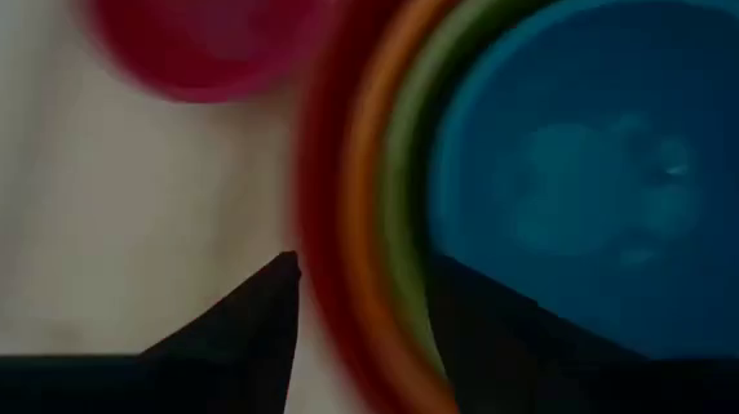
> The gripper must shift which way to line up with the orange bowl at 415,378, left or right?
Pretty sure it's right.
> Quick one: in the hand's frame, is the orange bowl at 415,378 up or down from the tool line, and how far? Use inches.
Move the gripper 1.9 in down.
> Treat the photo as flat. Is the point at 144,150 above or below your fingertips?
In the photo, the point at 144,150 is above the fingertips.
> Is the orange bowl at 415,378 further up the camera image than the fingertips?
No.
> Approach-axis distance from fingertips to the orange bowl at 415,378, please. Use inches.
Something like 0.6 in.
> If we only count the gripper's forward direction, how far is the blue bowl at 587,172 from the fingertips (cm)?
Approx. 7.5 cm.
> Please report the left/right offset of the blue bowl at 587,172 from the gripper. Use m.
Looks like 0.097 m right.
